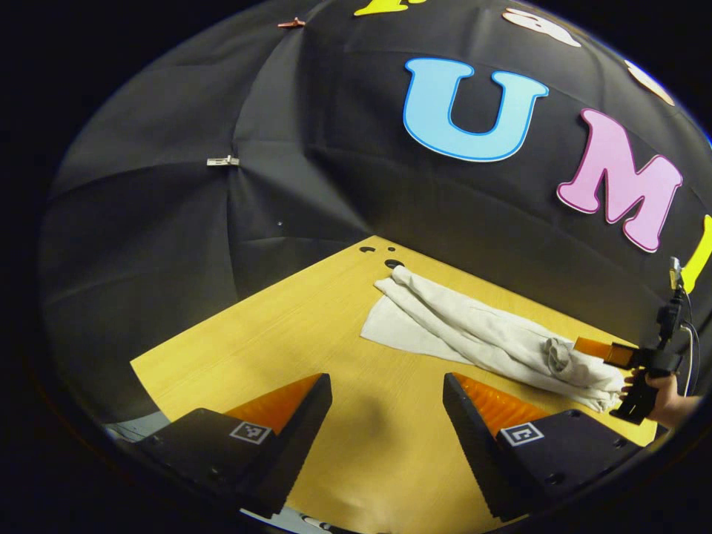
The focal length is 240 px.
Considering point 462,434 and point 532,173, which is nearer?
point 462,434

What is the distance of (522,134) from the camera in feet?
1.113

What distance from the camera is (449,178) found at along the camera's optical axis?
19.88 inches

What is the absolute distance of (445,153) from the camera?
46.4cm

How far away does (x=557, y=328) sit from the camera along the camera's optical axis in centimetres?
44.6

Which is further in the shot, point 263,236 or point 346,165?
point 263,236

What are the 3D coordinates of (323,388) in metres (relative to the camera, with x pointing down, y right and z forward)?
(0.086, -0.023, 0.131)

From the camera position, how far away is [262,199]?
68.5 centimetres

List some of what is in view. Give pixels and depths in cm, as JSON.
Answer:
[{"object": "pale off-white cloth trousers", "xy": [479, 334], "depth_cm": 38.9}, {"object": "yellow wooden worktop", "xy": [286, 334], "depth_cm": 34.3}]

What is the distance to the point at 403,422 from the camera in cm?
22.9

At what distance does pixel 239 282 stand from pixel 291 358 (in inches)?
23.57

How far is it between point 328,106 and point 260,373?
28.49 inches

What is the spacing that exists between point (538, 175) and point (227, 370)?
0.701 meters

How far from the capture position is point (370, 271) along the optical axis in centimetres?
57.5

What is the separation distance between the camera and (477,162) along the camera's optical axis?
0.439 m

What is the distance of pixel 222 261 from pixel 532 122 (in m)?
0.975

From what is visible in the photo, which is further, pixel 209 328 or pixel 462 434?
pixel 209 328

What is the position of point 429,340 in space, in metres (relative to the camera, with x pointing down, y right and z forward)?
(0.145, 0.124, 0.375)
